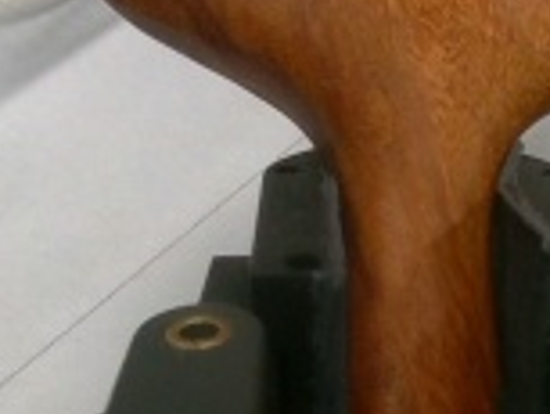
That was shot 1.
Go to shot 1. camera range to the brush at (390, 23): 8.7 cm
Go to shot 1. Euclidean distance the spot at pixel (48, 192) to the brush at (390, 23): 17.1 cm
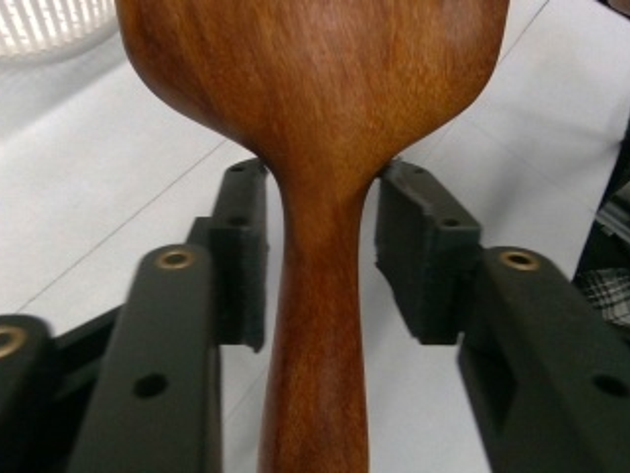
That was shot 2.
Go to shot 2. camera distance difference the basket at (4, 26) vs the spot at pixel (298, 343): 10.1 cm
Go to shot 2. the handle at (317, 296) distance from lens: 9.6 cm
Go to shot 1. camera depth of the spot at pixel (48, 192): 23.8 cm
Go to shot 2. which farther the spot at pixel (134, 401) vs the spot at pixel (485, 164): the spot at pixel (485, 164)
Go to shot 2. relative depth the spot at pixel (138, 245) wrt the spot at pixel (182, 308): 12.6 cm
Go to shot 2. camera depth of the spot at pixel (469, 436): 19.4 cm
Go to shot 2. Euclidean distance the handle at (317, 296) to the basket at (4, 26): 21.3 cm
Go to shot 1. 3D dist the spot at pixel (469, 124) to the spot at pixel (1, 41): 21.5 cm
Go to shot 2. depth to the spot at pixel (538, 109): 31.8 cm
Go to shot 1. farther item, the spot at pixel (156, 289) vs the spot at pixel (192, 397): the spot at pixel (156, 289)
